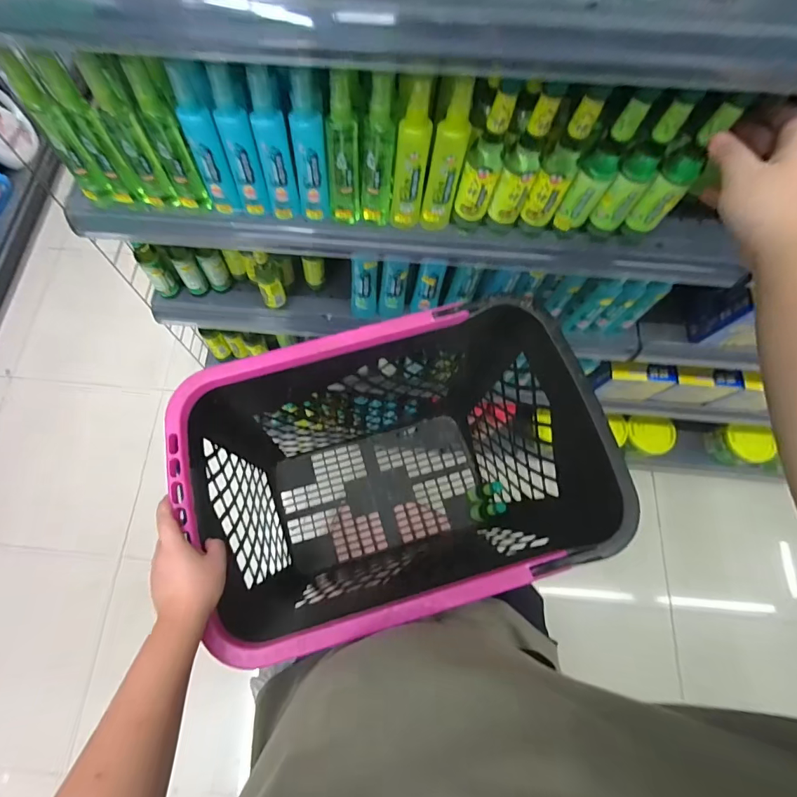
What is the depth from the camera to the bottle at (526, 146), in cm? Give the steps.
Edge pixels: (550, 83), (500, 225)
Physical size parallel to the image plane ≈ 16.3 cm
Size in pixels = √((550 - 500)² + (225 - 83)²) = 151 px
Focal length ≈ 420 px
Distance from the camera = focal length · physical size / size in pixels = 420 · 16.3 / 151 = 45.3 cm
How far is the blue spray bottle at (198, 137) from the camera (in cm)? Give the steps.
Edge pixels: (175, 60), (228, 214)
Physical size parallel to the image plane ≈ 18.2 cm
Size in pixels = √((228 - 175)² + (214 - 60)²) = 163 px
Distance from the camera = focal length · physical size / size in pixels = 420 · 18.2 / 163 = 46.9 cm
